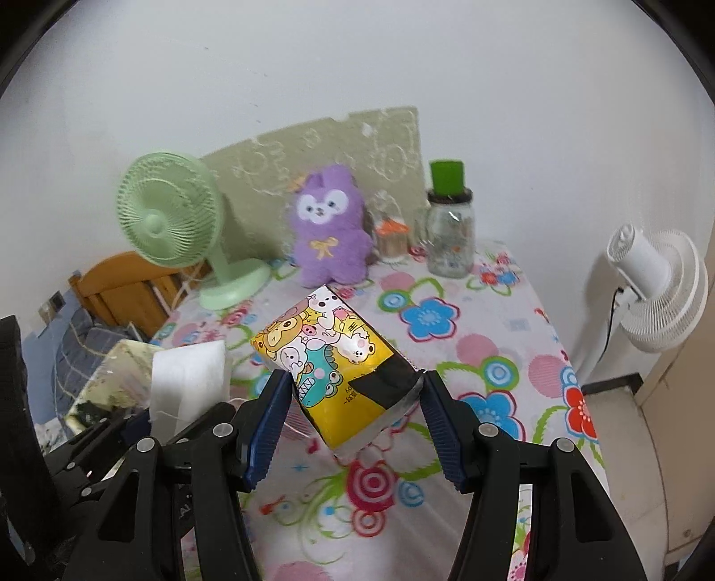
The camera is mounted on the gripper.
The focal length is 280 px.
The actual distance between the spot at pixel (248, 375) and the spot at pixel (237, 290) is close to 8.3 inches.
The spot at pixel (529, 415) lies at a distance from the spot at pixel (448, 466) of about 8.4 inches.
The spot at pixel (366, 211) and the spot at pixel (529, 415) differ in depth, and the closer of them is the spot at pixel (529, 415).
